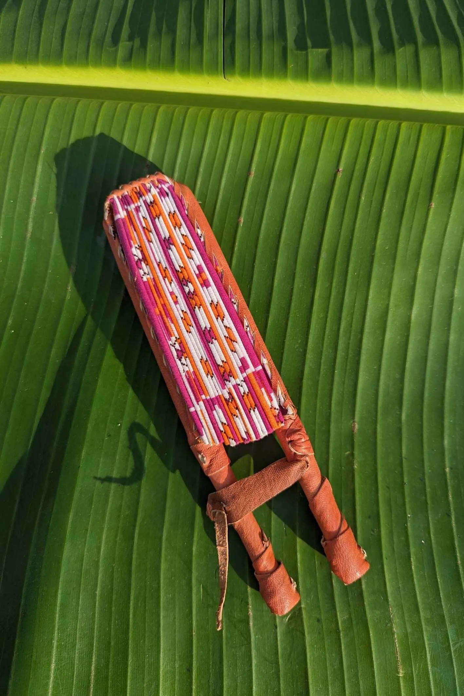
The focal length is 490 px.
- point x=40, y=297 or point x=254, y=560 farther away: point x=40, y=297
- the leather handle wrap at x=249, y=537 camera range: 0.299 meters
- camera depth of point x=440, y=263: 0.331 meters
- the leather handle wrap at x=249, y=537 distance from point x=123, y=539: 0.077 meters
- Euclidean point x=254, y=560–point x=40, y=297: 0.226 meters
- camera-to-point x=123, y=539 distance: 0.301 meters
